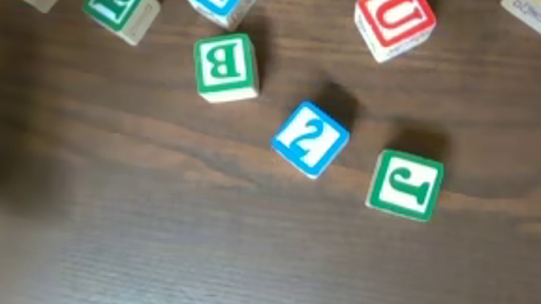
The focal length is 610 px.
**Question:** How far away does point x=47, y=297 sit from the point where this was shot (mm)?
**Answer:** 358 millimeters

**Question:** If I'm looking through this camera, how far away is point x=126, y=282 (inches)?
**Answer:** 14 inches

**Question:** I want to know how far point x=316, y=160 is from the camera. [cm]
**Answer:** 32 centimeters

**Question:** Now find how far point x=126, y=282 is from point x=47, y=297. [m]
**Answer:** 0.05 meters

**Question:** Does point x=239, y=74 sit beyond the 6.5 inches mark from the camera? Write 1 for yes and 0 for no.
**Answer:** 1

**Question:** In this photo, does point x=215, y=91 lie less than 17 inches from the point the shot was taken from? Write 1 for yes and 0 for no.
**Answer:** 1

